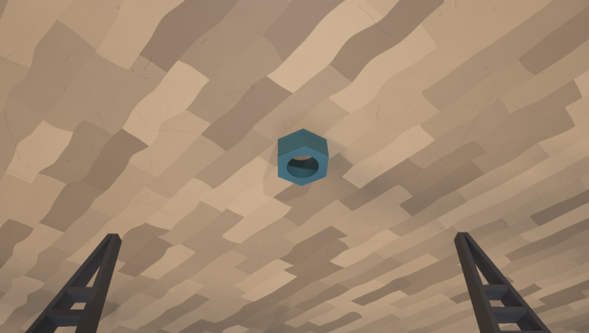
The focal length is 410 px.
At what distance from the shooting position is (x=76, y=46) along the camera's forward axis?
6.90 inches

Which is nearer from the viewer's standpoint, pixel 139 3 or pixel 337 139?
pixel 139 3

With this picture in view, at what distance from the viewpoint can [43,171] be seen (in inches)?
8.95

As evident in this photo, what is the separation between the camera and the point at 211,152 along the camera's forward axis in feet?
0.729

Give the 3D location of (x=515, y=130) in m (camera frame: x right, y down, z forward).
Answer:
(0.118, -0.019, 0.220)

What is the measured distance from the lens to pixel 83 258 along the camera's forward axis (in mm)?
289

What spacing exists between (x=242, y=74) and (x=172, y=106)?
0.039 meters

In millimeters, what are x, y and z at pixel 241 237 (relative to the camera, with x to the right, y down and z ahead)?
(-36, 48, 279)

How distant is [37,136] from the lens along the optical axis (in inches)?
8.24

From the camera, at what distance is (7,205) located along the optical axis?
0.806 feet

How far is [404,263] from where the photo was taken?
31.1cm

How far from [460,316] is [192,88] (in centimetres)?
32.5

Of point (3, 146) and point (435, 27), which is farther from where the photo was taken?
point (3, 146)

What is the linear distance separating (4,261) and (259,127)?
0.710 ft

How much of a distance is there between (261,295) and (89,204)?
0.156 metres

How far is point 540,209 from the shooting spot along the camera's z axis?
0.885 feet

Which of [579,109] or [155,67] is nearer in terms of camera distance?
[155,67]

